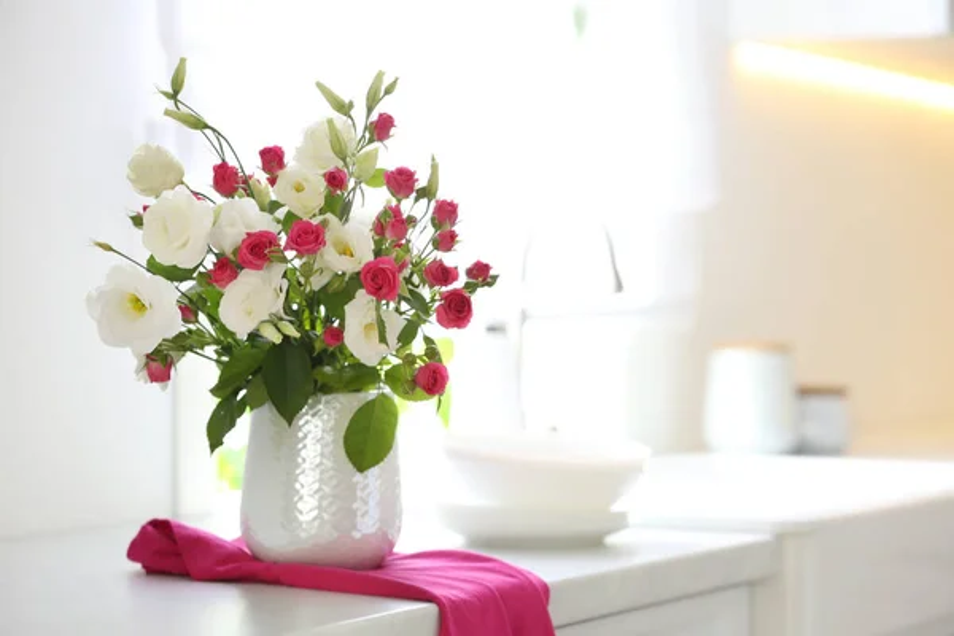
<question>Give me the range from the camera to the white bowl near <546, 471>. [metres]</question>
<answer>2.352m</answer>
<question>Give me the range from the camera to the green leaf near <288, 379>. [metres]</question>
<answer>2.075m</answer>
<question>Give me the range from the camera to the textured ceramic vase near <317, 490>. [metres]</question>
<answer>2.111m</answer>
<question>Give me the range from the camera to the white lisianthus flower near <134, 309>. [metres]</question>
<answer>2.025m</answer>
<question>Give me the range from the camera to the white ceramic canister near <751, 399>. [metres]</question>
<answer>3.434m</answer>
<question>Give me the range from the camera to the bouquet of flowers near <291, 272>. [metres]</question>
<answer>2.099m</answer>
